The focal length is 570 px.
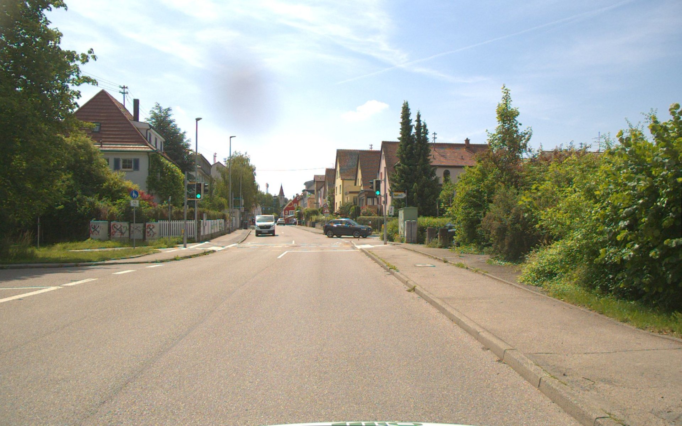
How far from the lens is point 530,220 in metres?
15.6

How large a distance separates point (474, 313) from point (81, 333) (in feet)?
17.9

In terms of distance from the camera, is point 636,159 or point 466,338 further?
point 636,159

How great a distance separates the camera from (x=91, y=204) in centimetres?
4057

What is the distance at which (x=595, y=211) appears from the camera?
30.7 ft

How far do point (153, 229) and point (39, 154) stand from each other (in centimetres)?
1703

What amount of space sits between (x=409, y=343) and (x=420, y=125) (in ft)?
175

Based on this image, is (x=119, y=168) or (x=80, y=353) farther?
(x=119, y=168)

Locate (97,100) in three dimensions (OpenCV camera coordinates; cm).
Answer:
(-2290, -958, 5277)

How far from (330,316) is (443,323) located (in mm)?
1751

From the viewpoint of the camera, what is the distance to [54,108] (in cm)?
2336

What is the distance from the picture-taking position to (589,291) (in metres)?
9.56

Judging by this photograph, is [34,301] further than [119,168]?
No

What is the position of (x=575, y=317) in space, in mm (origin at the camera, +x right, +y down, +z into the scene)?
(3171, 1428, 7937)

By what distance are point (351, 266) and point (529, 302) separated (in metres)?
9.62

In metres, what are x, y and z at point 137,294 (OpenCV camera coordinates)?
(-4.14, 1.61, 11.36)

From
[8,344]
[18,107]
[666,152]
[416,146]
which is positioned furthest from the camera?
[416,146]

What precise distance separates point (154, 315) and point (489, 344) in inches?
205

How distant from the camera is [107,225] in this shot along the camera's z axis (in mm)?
38193

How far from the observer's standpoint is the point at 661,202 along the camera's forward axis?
7738 mm

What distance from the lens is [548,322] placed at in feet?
24.8

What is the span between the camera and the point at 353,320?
8.40 meters

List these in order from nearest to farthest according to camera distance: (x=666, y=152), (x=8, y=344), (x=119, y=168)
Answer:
1. (x=8, y=344)
2. (x=666, y=152)
3. (x=119, y=168)
